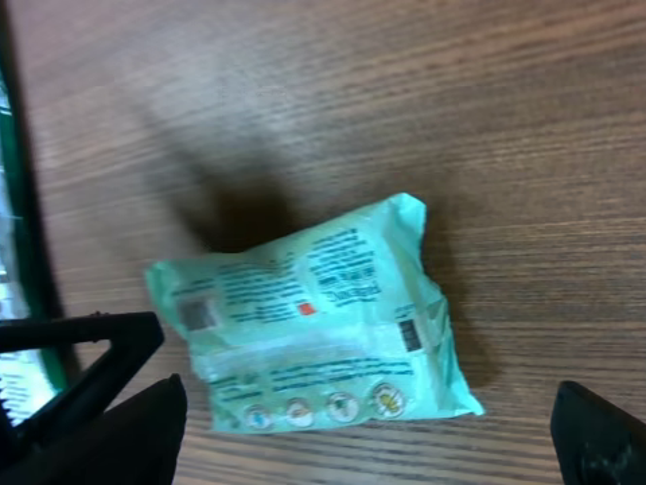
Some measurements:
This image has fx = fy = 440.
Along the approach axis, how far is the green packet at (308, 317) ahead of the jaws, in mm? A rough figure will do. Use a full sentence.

Ignoring sideways offset, the green packet at (308, 317) is ahead of the fingertips along the gripper's axis by 59 mm.

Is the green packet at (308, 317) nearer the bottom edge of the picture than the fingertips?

No.

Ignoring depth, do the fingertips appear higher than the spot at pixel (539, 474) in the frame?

Yes.

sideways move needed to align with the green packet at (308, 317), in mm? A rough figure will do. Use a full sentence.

With respect to the gripper tips, the lateral displacement of the green packet at (308, 317) is 22 mm to the left.

